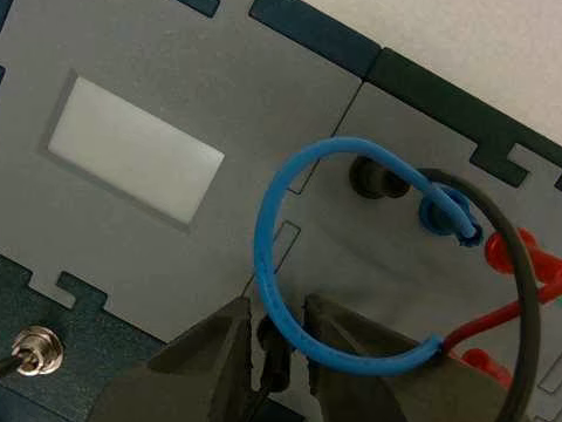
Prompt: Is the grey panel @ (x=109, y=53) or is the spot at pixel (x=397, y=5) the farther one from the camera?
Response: the spot at pixel (x=397, y=5)

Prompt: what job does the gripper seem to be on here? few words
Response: plugging or unplugging wires

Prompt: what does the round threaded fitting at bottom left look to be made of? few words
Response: shiny metal

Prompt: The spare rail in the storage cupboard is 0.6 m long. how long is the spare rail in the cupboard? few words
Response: 0.6 m

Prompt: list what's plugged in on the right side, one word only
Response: Leads

